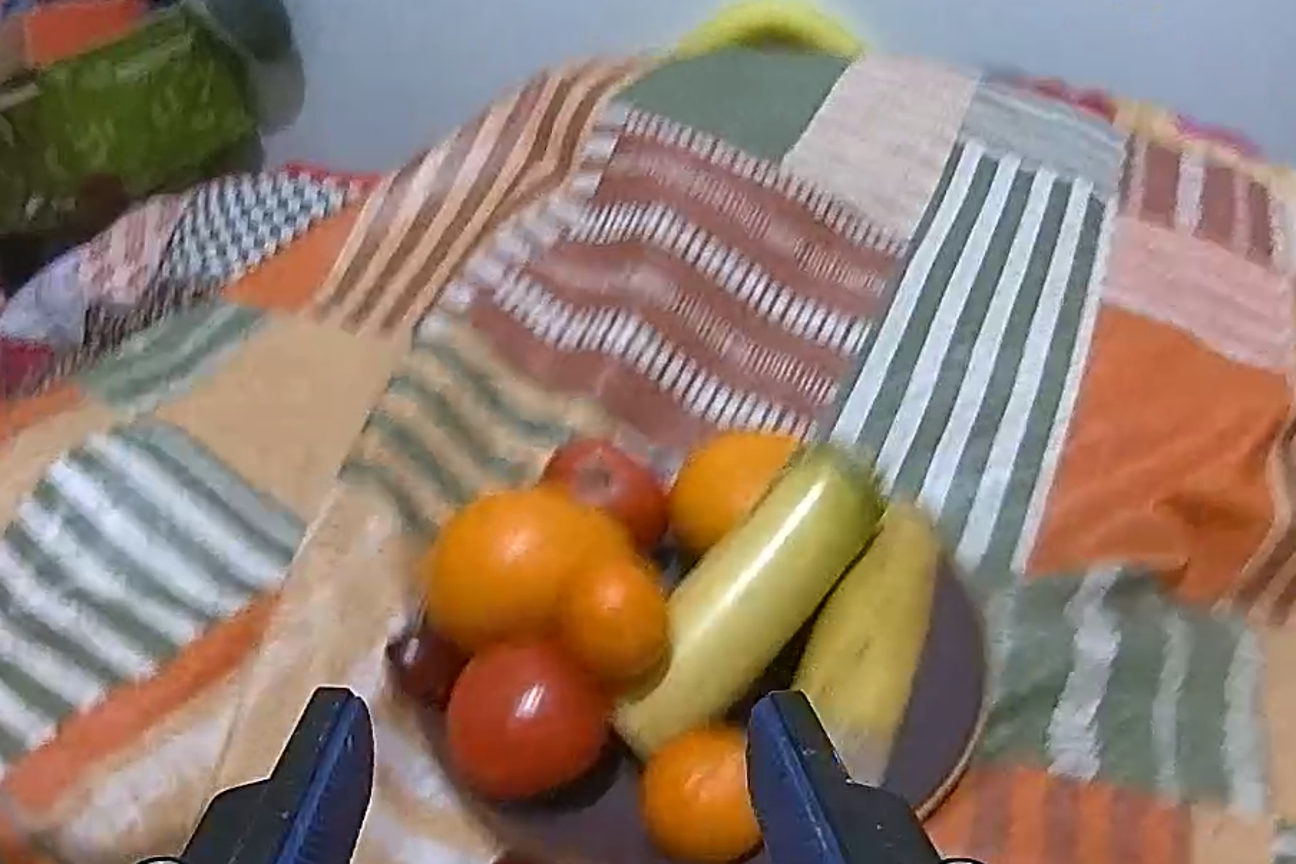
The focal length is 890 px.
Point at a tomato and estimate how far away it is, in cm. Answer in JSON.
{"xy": [526, 722], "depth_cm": 23.4}
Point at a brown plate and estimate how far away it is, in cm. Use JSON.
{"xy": [582, 833], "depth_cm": 23.9}
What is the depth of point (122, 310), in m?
0.865
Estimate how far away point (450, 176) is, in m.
0.508
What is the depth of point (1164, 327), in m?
0.367
